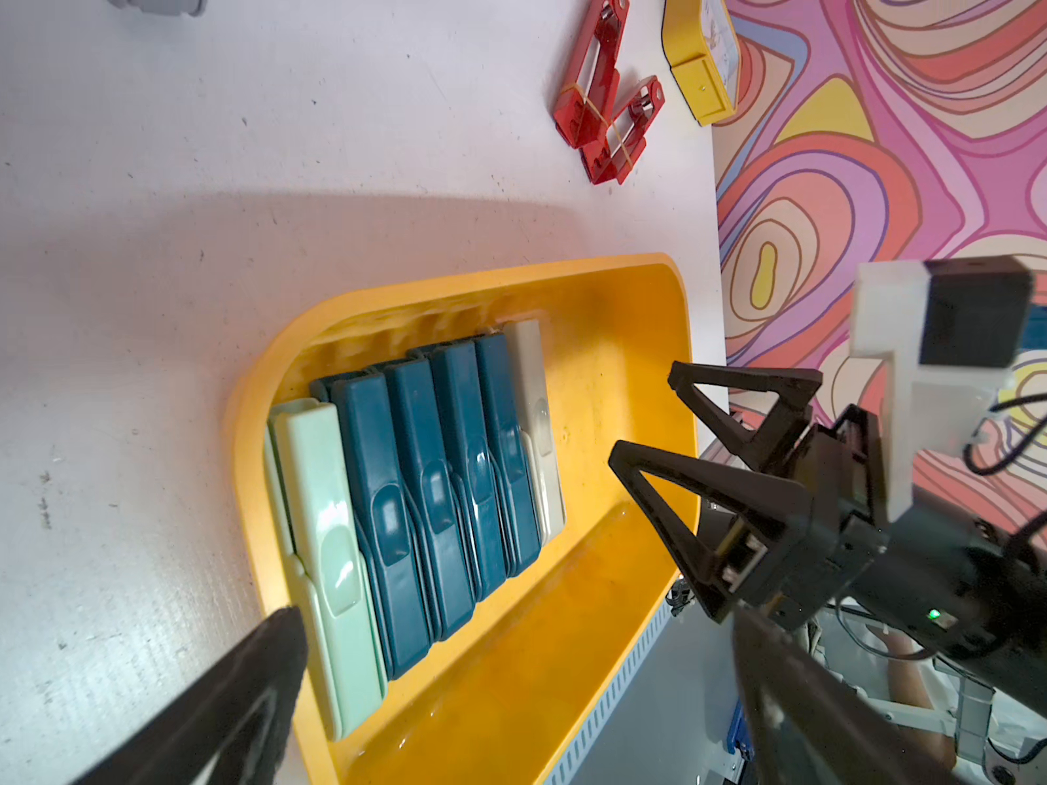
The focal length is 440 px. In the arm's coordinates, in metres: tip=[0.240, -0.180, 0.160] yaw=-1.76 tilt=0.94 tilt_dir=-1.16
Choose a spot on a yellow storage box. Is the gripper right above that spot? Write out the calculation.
Yellow storage box: at (481, 717)
Where the gripper would land: (288, 524)
Error right in the image ≈ 0.107 m
Error up in the image ≈ -0.127 m
Image right, in the arm's axes = (cos(yaw), sin(yaw)) = (cos(-1.76), sin(-1.76)) = (-0.188, -0.982)
Image up, in the arm's axes = (-sin(yaw), cos(yaw)) = (0.982, -0.188)
Move = error right × image right + error up × image up = 0.107 × (-0.188, -0.982) + (-0.127) × (0.982, -0.188) = (-0.145, -0.081) m
Goal = tip + move = (0.240, -0.180) + (-0.145, -0.081) = (0.095, -0.261) m
Length of the move = √((-0.145)² + (-0.081)²) = 0.166 m
Lined up (within 0.02 m)? 0.166 ≥ 0.02, so no
